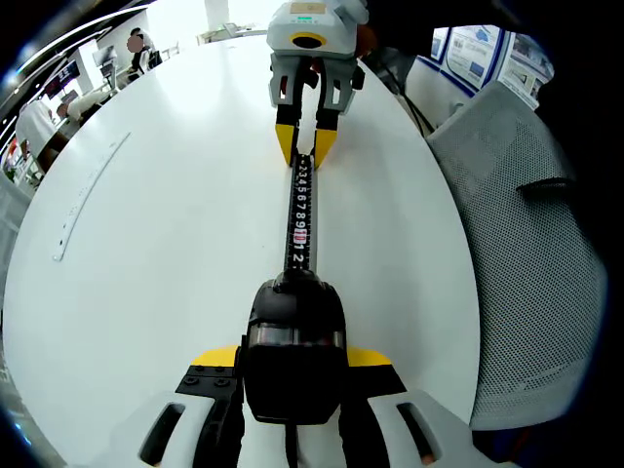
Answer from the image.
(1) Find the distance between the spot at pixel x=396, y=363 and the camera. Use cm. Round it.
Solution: I'd say 14 cm.
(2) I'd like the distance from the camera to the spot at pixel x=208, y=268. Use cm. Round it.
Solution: The spot at pixel x=208, y=268 sits about 17 cm away.
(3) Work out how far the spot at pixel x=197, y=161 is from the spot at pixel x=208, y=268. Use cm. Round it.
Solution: Roughly 15 cm in a straight line.
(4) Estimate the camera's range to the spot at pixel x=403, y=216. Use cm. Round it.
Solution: Approximately 20 cm.
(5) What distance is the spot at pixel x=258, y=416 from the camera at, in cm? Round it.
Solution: That's 7 cm.
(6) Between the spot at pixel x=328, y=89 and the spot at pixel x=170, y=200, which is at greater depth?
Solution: The spot at pixel x=170, y=200 is deeper.
